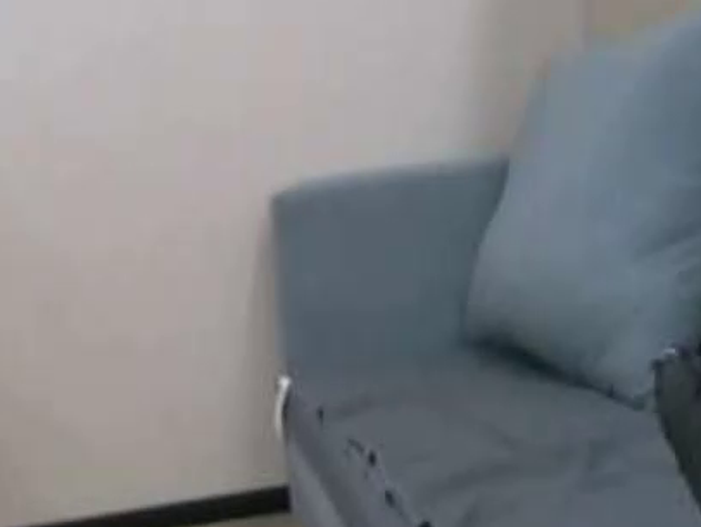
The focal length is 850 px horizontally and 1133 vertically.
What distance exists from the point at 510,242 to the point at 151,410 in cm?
83.6

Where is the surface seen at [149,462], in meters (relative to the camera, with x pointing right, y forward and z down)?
(-0.465, 1.882, 0.343)

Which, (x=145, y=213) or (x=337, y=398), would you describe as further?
(x=145, y=213)

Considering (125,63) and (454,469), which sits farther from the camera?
(125,63)

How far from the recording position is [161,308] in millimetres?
1880

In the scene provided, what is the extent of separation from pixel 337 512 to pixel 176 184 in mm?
920

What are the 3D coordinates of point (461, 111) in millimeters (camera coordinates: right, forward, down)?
(243, 2008, -254)

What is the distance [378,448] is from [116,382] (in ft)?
3.07

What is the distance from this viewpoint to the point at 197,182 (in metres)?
1.89

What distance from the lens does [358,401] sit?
1359 millimetres

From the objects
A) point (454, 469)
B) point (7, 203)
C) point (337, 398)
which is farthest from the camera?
point (7, 203)

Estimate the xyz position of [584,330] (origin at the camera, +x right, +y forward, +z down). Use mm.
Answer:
(344, 1328, 80)

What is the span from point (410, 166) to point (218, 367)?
0.54m

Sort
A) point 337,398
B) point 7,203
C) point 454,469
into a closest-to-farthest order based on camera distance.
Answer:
1. point 454,469
2. point 337,398
3. point 7,203

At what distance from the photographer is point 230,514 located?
192.8 centimetres

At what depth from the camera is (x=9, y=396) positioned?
1807 millimetres

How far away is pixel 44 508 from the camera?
1.83m

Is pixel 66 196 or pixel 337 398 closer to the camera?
pixel 337 398

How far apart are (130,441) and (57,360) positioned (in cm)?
21.6

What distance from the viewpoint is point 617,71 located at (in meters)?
1.46

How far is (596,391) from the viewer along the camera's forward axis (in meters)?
1.30

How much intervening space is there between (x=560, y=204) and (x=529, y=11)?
2.150 feet

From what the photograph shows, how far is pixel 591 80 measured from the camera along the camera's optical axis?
5.044ft
